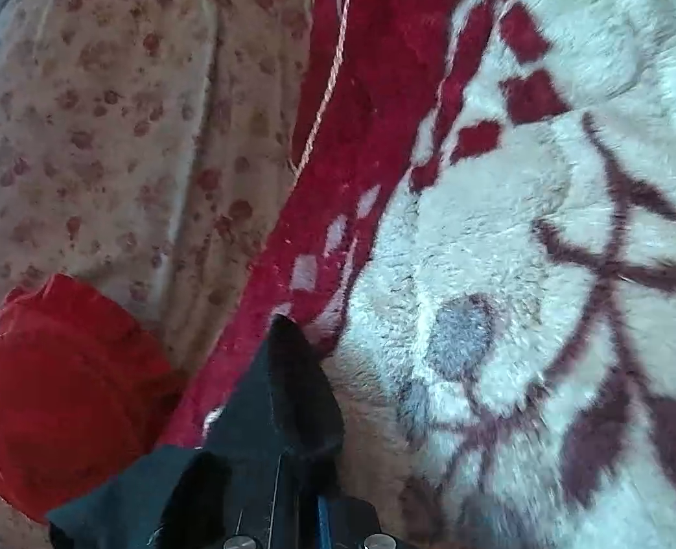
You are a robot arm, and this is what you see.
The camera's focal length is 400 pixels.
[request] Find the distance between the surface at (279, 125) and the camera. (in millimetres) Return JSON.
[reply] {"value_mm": 399}
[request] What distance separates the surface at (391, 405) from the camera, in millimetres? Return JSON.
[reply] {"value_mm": 136}
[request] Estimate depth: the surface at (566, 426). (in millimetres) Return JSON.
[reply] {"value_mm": 78}
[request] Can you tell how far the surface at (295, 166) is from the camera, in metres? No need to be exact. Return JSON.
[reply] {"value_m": 0.39}
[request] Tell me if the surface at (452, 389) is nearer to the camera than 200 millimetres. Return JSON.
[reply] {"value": true}
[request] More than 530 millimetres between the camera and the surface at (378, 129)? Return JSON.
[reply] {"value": false}
